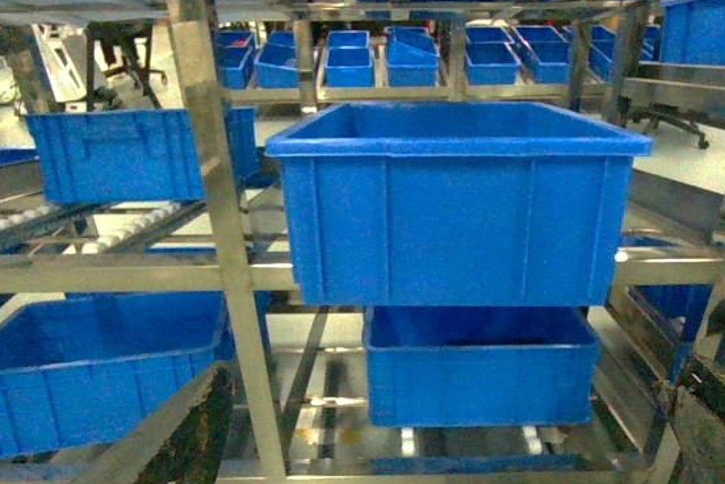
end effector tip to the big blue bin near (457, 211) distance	41.4 cm
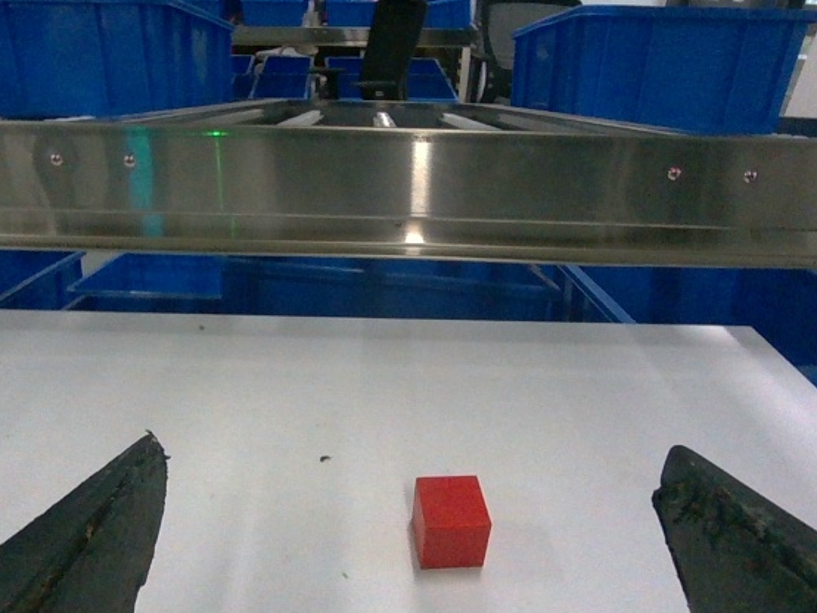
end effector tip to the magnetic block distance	22.3 cm
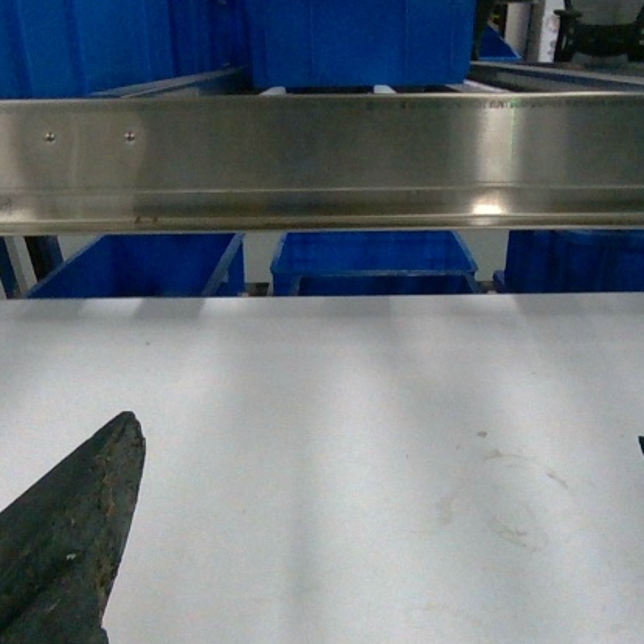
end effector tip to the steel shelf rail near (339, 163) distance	37.6 cm
